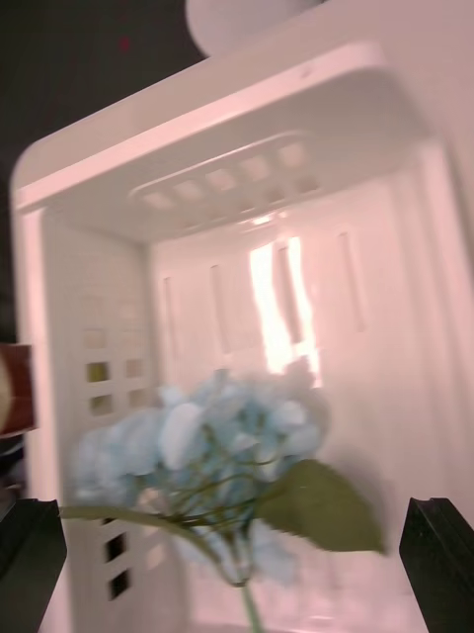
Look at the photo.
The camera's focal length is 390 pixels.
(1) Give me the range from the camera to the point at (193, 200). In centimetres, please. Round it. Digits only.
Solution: 29
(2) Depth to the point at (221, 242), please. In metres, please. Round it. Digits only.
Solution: 0.33
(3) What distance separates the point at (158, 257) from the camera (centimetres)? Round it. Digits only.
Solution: 35
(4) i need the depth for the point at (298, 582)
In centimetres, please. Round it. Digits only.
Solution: 28
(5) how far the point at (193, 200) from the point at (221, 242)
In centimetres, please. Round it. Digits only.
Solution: 5
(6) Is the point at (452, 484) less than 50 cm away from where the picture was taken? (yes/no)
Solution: Yes.
